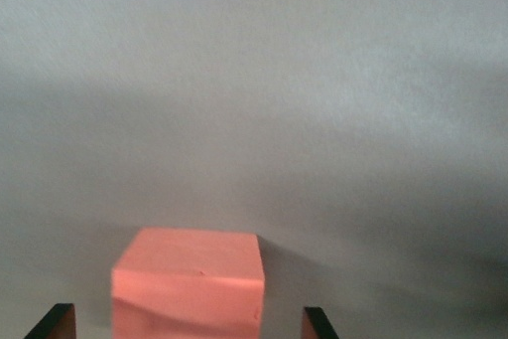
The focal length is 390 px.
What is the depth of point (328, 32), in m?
0.186
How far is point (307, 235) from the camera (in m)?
0.206
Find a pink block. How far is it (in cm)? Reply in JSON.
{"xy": [187, 287], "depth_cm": 15.0}
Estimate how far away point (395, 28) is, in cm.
18.4
